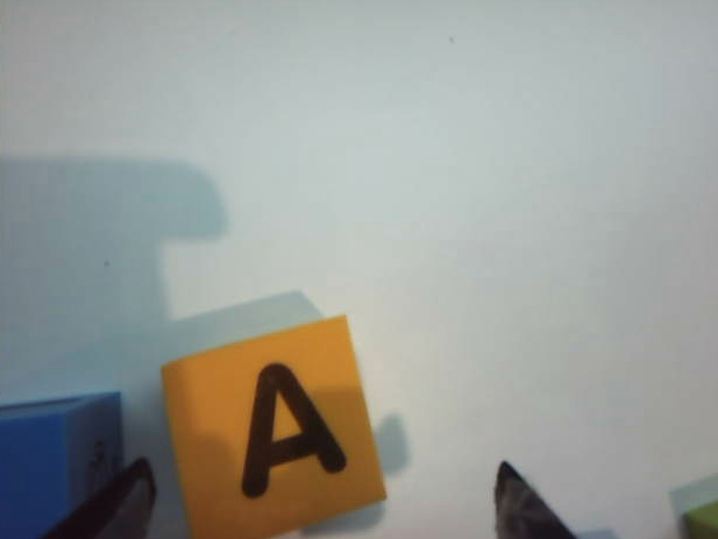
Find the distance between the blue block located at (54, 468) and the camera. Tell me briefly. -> Approximately 128mm.
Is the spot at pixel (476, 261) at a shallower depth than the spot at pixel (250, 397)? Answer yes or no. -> No
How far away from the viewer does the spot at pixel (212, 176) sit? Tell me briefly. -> Approximately 192mm.
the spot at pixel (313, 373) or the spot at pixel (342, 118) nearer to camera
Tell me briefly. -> The spot at pixel (313, 373), it seems.
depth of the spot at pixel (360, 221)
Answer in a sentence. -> The spot at pixel (360, 221) sits about 199mm away.
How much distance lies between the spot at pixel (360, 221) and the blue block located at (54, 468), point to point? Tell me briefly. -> Just about 121mm.
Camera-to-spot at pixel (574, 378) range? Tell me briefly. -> Close to 206mm.
